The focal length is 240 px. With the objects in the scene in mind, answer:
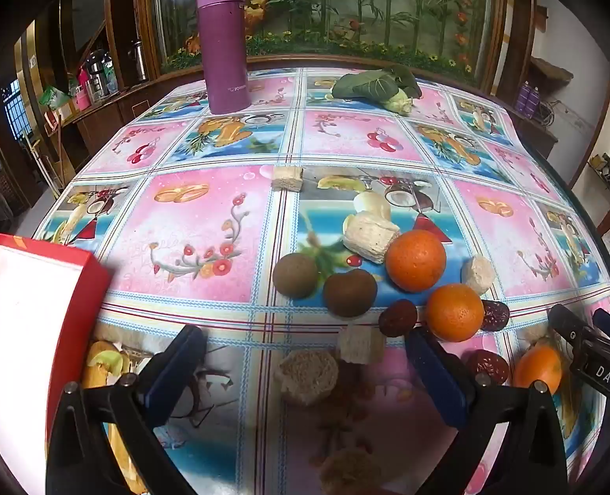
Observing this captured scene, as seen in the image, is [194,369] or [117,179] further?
[117,179]

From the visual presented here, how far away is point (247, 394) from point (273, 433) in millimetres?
22

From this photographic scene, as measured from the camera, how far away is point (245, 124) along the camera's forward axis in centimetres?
26.6

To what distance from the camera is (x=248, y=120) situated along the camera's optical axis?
0.275 meters

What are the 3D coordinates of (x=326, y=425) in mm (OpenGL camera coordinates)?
(9, -78, -85)

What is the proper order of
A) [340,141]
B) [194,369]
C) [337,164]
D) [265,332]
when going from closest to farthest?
1. [194,369]
2. [265,332]
3. [337,164]
4. [340,141]

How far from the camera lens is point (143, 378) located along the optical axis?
2.37 inches

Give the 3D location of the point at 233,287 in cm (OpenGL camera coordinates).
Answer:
(-4.0, -2.2, -13.0)

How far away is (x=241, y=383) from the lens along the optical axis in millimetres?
97

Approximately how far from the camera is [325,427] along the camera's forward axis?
84 millimetres

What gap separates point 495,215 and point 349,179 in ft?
0.471

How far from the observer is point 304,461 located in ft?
0.242

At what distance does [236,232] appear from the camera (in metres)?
0.155

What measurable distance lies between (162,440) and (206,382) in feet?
0.140

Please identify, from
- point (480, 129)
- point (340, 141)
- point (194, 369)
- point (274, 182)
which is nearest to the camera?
point (194, 369)

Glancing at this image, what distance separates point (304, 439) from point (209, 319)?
7.7 centimetres

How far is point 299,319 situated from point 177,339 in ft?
0.198

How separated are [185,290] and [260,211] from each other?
7.5cm

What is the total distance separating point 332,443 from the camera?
79 millimetres

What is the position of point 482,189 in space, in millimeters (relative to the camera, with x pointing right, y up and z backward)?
(183, 63, -196)

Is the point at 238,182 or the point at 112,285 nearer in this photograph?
the point at 112,285

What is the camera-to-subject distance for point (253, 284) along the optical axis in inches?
5.15

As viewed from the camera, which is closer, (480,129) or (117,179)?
(117,179)
